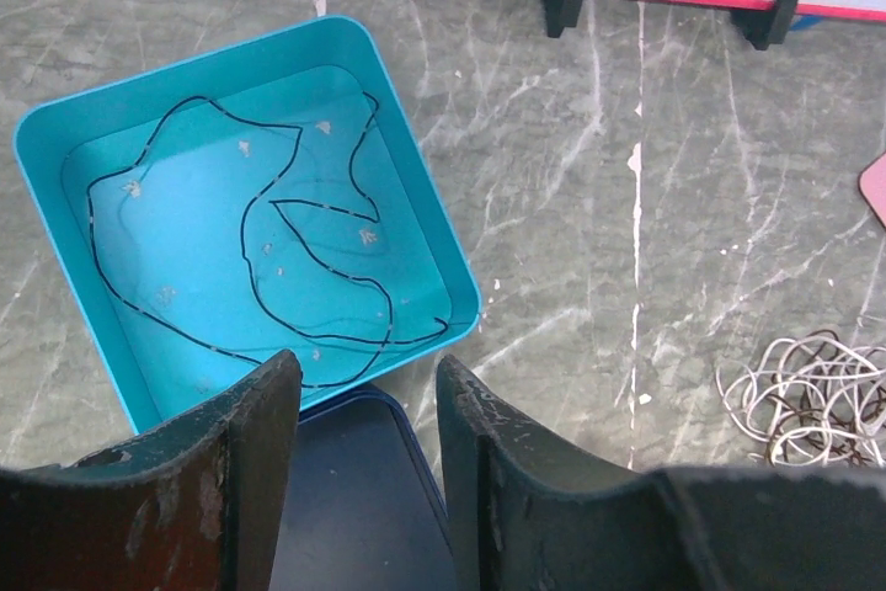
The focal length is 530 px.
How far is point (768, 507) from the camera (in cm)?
3.2
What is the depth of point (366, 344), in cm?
32.2
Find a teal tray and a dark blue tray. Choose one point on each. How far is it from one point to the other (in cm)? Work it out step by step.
Teal tray: at (231, 187), depth ≈ 31.4 cm
Dark blue tray: at (362, 541), depth ≈ 31.4 cm
Gap in the image plane ≈ 22.3 cm
Depth gap = 31.4 - 31.4 = 0.0 cm
Total distance = √(gap in the image plane² + depth gap²) = √(22.3² + 0.0²) = 22.3 cm
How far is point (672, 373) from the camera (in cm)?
36.1
